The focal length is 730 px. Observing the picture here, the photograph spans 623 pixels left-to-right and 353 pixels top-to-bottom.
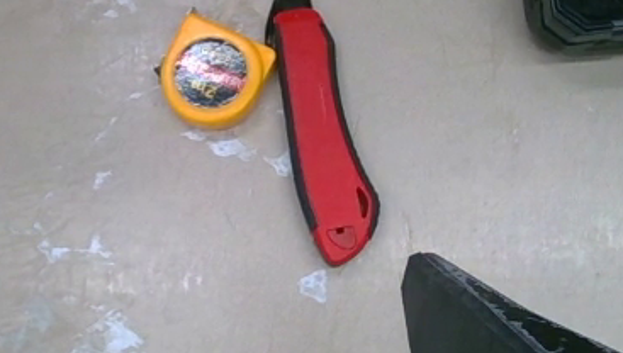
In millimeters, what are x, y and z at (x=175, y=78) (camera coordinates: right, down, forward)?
(-75, -54, 395)

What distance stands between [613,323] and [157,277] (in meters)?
0.243

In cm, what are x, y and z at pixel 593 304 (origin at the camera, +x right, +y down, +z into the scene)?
(14.6, 6.6, 40.4)

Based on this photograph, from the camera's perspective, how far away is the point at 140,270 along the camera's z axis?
40.3cm

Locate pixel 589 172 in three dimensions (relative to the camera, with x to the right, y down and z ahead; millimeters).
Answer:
(148, -3, 413)

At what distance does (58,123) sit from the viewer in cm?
41.3

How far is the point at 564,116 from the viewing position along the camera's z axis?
1.368 ft

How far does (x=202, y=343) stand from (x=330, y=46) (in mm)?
177

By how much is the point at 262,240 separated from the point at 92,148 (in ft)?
0.364

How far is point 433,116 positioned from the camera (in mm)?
416

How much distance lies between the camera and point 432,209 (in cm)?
41.0

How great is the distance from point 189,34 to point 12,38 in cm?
11.3

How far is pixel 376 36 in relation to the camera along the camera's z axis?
42.2 centimetres

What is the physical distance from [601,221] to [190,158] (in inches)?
8.84

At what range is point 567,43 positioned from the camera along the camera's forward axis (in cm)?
39.1

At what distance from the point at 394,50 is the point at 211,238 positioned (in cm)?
14.8

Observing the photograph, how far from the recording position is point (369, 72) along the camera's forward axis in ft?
1.375

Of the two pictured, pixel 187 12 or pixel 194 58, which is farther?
pixel 187 12

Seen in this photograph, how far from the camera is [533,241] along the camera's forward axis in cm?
40.8
